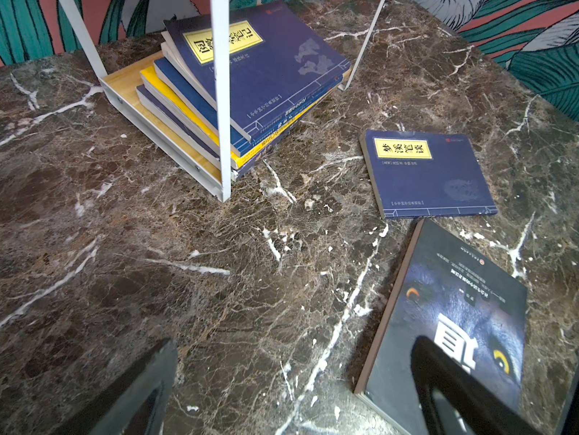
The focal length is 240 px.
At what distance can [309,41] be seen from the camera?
0.997ft

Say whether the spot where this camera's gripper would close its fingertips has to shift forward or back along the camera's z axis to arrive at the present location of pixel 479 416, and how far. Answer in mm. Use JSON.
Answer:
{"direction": "back", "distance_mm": 33}

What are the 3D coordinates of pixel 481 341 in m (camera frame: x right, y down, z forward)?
(0.207, 0.124, 0.264)

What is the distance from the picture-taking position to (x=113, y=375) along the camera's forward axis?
0.209 metres

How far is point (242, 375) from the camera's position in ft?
0.737

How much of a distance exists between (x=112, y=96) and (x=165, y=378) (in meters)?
0.330

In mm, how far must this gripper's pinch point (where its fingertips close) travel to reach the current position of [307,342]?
165

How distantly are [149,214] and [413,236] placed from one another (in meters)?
0.317

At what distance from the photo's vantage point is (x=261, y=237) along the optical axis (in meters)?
0.281

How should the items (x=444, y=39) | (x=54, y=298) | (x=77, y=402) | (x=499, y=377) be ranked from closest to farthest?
(x=77, y=402) < (x=54, y=298) < (x=499, y=377) < (x=444, y=39)

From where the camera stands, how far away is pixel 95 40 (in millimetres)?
364

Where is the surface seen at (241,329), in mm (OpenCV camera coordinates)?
(-47, 100, 239)

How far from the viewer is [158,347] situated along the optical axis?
8.7 centimetres

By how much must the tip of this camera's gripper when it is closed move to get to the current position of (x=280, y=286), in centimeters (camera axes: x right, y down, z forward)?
(-0.9, 2.0, 16.7)

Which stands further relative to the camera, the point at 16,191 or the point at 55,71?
the point at 55,71

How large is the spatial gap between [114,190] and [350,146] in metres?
0.309

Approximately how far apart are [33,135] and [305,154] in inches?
12.75

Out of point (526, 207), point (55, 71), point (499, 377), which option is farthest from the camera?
point (526, 207)

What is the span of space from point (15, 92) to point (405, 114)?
0.556 metres

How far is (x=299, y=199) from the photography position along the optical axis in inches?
12.24

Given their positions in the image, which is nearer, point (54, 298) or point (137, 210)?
point (54, 298)

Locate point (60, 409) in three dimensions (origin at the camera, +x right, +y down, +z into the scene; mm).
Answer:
(-178, 139, 195)

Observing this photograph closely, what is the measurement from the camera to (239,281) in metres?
0.257

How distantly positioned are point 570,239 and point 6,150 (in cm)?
74.9

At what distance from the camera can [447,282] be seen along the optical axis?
0.938ft

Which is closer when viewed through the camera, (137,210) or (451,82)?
(137,210)

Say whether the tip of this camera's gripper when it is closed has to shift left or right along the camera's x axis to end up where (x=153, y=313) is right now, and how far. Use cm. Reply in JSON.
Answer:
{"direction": "left", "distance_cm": 12.7}
